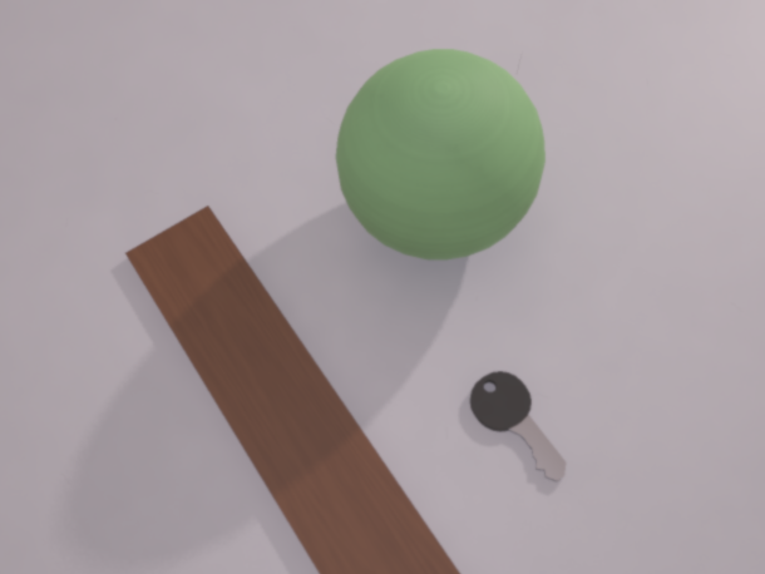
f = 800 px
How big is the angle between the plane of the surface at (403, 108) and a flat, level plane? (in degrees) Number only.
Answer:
23
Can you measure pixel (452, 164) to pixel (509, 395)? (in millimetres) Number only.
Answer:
77
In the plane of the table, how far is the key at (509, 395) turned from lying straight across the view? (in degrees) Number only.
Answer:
47
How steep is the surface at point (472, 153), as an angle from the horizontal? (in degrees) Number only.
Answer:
36
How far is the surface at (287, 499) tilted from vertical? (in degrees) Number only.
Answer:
90
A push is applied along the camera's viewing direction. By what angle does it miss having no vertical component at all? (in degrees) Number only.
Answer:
64
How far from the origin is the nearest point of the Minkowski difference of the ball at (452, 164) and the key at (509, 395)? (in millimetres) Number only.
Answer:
38
